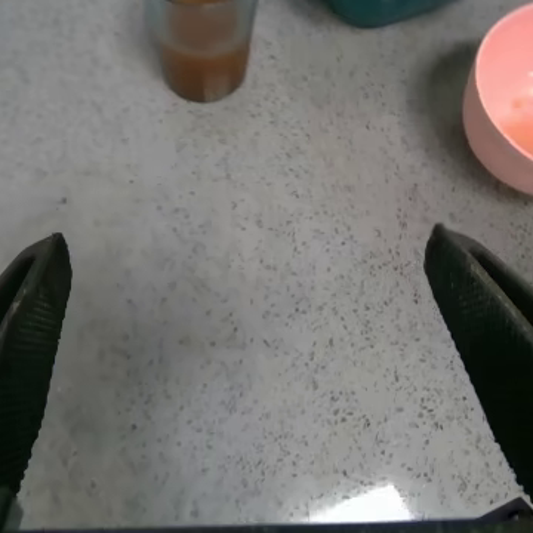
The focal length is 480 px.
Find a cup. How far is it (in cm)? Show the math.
Pixel: (202, 43)
Edge pixels: (159, 51), (249, 51)
Apparent span = 249 - 159 = 90 px
Real span ≈ 6.7 cm
Depth = focal length * real span / apparent span = 480 * 6.7 / 90 = 35.7 cm
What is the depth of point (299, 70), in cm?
40.6
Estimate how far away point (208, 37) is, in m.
0.321
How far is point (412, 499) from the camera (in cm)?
30.3
